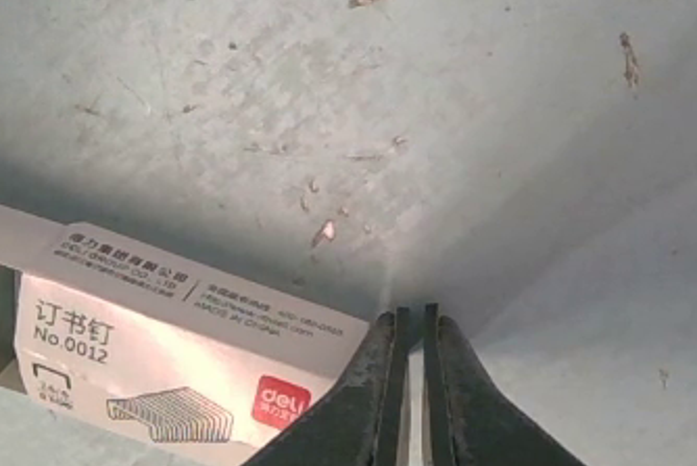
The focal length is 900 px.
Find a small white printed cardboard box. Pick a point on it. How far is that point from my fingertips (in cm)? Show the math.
Where the fingertips would meet: pixel (415, 330), depth ≈ 14.9 cm
Small white printed cardboard box: pixel (155, 347), depth ≈ 14.0 cm
Ahead = object depth − fingertip depth = 14.0 − 14.9 = -0.9 cm
Right of the fingertips ≈ -4.0 cm
Down from the fingertips ≈ 0.2 cm
Distance = √(ahead² + right² + down²) = √((-0.9)² + (-4.0)² + 0.2²) = 4.1 cm
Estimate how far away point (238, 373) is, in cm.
13.8
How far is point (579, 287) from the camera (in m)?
0.142
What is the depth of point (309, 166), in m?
0.141
